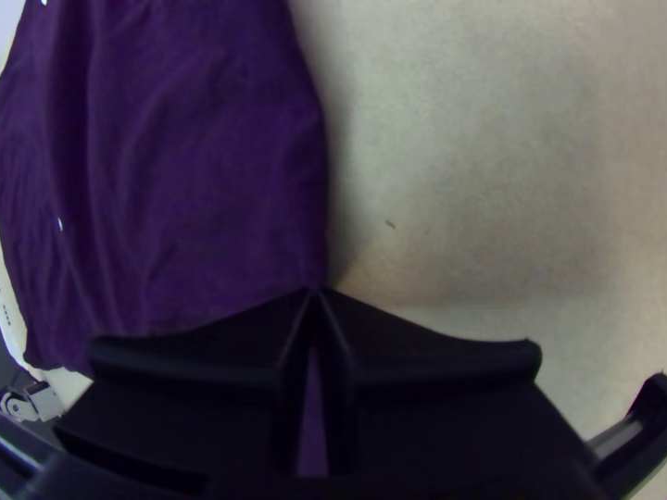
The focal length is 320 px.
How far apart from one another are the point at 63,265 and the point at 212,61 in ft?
0.652

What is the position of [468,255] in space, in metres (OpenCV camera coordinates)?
(0.043, 0.002, 0.095)

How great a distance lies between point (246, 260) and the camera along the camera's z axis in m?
0.119

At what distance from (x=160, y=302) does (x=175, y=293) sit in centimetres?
1.4

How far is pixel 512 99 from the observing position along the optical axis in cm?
7.8

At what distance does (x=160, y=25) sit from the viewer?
0.339 ft

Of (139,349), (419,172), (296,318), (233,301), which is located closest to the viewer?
(139,349)

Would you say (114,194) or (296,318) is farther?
(114,194)

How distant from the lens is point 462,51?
7.9 cm

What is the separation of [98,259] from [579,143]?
0.236 meters

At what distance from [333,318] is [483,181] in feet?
0.199

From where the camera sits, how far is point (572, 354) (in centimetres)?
8.9

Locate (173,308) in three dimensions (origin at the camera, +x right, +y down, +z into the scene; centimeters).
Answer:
(-7.7, 3.1, 14.1)

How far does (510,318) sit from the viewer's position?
0.095 metres

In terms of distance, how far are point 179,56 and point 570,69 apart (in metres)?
0.149

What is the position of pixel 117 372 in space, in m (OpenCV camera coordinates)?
(-0.031, 0.019, 0.037)

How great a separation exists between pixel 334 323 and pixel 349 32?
91 millimetres

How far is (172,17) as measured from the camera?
0.100 m

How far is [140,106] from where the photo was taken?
0.118m

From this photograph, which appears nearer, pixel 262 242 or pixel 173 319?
pixel 262 242

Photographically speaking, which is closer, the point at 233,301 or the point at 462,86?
the point at 462,86

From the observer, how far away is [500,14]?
2.78 inches

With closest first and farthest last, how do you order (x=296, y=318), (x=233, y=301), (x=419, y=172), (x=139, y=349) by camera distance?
1. (x=139, y=349)
2. (x=296, y=318)
3. (x=419, y=172)
4. (x=233, y=301)
